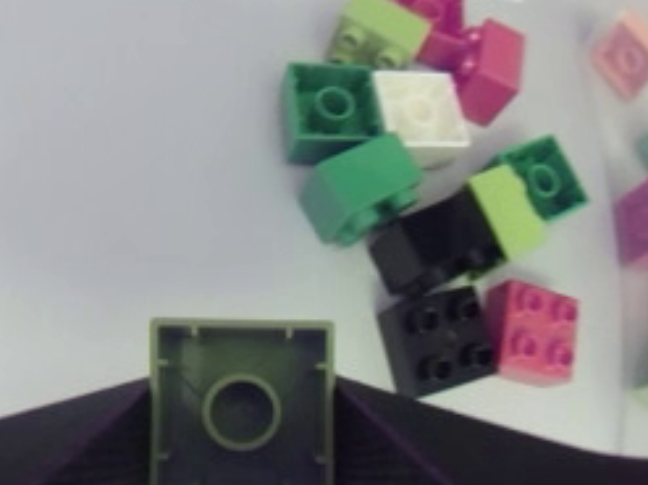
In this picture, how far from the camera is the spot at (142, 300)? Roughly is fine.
7 inches

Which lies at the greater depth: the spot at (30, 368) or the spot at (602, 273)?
The spot at (602, 273)

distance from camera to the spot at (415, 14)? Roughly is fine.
9 inches

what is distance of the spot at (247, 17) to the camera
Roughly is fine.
9 inches

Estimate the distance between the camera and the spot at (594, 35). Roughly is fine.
11 inches

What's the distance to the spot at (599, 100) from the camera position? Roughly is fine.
11 inches

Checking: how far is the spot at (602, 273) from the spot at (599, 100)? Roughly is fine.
3 inches

